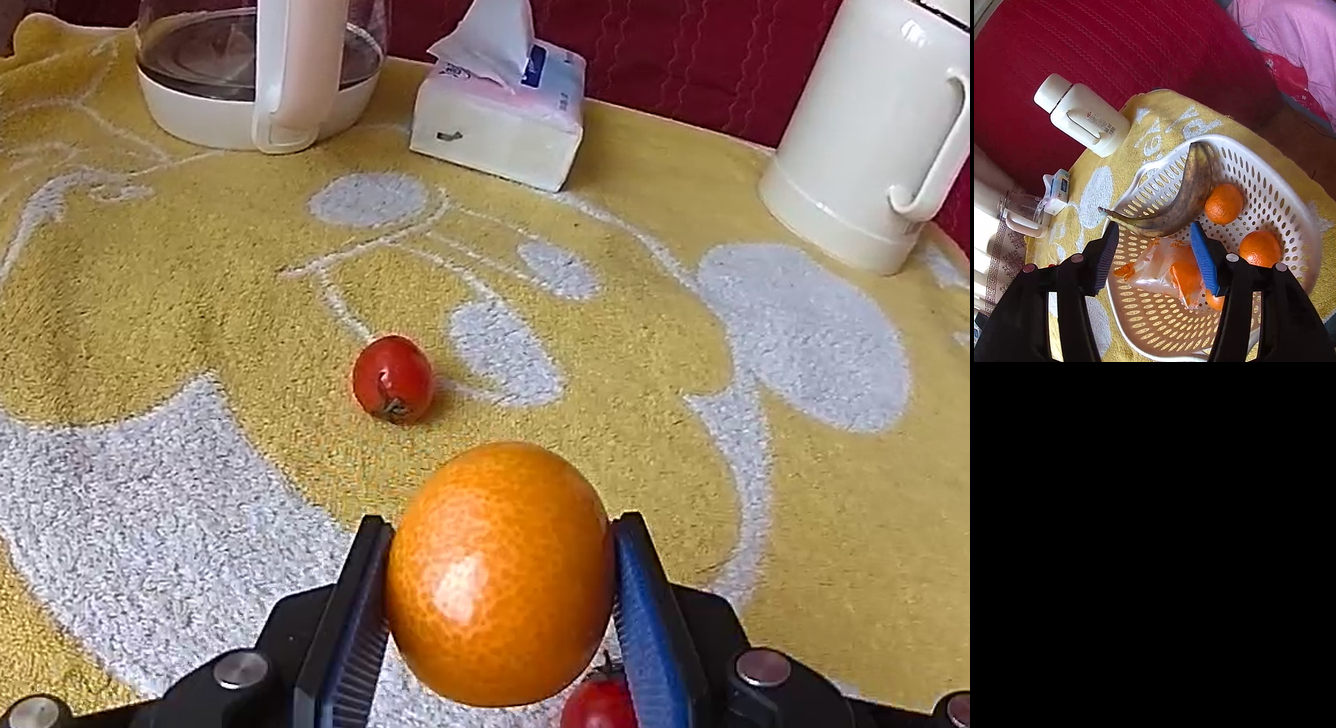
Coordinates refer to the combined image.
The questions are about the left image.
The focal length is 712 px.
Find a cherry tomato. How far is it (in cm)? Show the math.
Pixel: (393, 377)
Opposite edges: (393, 333), (393, 420)
Apparent size = 420 - 333 = 87 px
Actual size: about 2.9 cm
Depth = focal length * actual size / apparent size = 712 * 2.9 / 87 = 23.7 cm
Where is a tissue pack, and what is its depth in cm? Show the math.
Pixel: (500, 100)
Opposite edges: (433, 61), (583, 108)
Apparent size = sqrt((583 - 433)^2 + (108 - 61)^2) = 157 px
Actual size: about 9.0 cm
Depth = focal length * actual size / apparent size = 712 * 9.0 / 157 = 40.8 cm
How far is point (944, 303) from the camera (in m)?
0.442
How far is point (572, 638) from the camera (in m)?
0.102
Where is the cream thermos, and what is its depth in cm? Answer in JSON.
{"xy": [895, 94], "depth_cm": 37.4}
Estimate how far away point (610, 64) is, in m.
0.883
